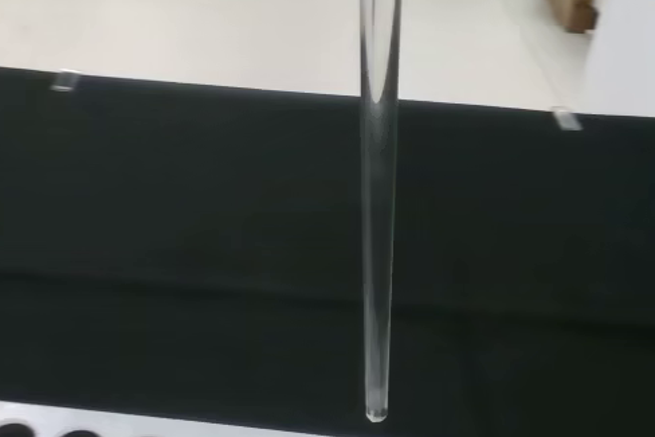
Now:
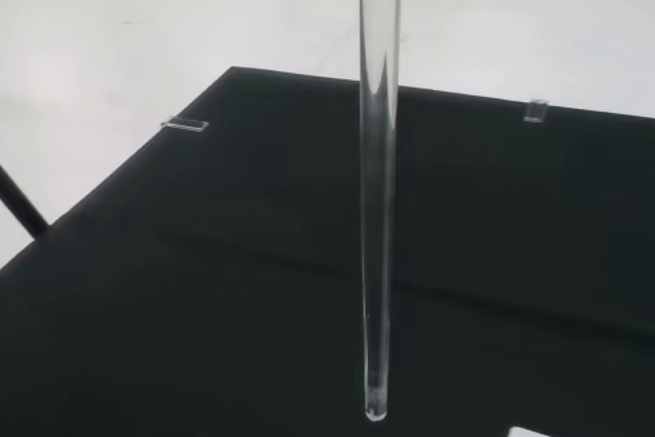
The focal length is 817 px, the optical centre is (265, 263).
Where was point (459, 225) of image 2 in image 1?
out of view
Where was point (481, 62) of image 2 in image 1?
[101, 51]
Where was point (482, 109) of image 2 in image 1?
[9, 82]
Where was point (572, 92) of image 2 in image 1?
[188, 77]
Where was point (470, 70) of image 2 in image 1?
[91, 59]
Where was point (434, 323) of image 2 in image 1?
out of view
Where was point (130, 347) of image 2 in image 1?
out of view
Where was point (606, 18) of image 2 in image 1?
[216, 8]
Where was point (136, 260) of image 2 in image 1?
out of view
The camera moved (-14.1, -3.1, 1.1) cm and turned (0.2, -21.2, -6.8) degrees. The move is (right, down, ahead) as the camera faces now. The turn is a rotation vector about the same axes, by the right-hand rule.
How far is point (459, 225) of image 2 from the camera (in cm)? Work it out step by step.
Match in image 1: out of view, so can't triangulate
Estimated depth ≈ 67.8 cm
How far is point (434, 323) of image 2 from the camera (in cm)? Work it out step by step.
Match in image 1: out of view, so can't triangulate
Estimated depth ≈ 58.0 cm
